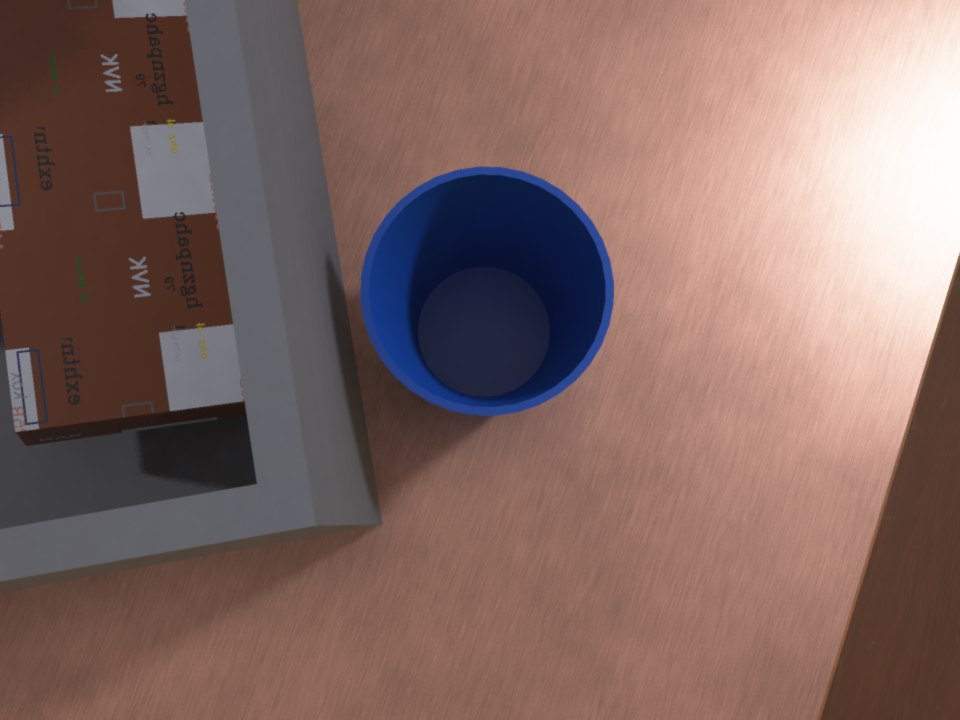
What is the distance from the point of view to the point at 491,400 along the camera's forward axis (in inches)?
18.12

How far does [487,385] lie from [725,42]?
19.0cm

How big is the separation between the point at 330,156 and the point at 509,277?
97 millimetres

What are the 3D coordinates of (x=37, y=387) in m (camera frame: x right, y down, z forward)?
(-0.166, 0.010, 0.436)

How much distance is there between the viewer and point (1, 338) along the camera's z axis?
0.501 m

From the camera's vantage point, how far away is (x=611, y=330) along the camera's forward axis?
1.666ft

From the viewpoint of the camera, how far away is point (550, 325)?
0.502m

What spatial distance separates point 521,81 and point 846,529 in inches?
9.53

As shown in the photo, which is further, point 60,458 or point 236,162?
point 60,458

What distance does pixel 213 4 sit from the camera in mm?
295

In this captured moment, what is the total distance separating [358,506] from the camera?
0.398 meters

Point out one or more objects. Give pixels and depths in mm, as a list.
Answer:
- cup [487, 291]: 505 mm

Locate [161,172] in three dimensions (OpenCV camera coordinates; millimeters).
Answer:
(-127, -75, 465)

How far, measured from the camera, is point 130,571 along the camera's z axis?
491 millimetres

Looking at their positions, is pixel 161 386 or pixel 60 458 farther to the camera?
pixel 60 458

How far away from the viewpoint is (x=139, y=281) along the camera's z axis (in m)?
0.454

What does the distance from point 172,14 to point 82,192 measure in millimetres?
85
